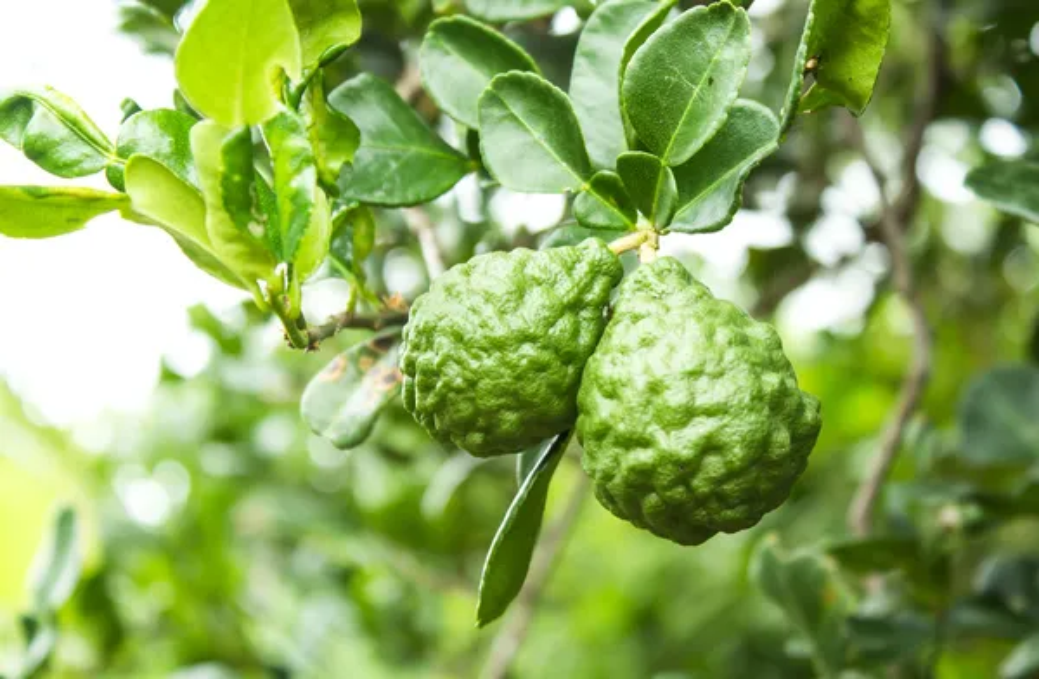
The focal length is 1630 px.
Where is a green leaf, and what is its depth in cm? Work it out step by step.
Position in the image: (518, 536)
Edge pixels: (482, 626), (565, 432)
Size in the image = sqrt((565 - 482)**2 + (626 - 432)**2) = 211 px
True size ~ 5.4 cm
Distance from the camera = focal length * true size / size in the image = 1630 * 5.4 / 211 = 41.7 cm
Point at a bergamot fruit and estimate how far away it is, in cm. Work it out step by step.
Position in the image: (691, 411)
Edge pixels: (650, 265), (729, 532)
Size in the image = sqrt((729 - 650)**2 + (532 - 265)**2) = 278 px
True size ~ 6.6 cm
Distance from the camera = focal length * true size / size in the image = 1630 * 6.6 / 278 = 38.7 cm
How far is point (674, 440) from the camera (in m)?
0.38
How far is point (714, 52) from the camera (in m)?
0.40
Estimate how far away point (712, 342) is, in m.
0.39
